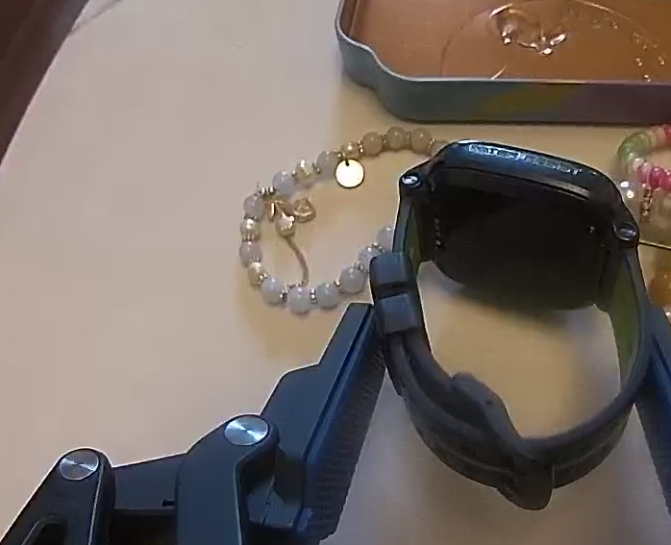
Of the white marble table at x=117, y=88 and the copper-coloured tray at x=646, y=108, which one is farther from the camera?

The white marble table

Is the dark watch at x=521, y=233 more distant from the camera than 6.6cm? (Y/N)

Y

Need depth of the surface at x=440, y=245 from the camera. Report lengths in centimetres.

12.9cm

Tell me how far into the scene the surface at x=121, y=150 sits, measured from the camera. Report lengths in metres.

0.190m

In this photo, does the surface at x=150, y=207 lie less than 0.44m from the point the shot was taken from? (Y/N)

Y

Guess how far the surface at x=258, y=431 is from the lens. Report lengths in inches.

3.3in

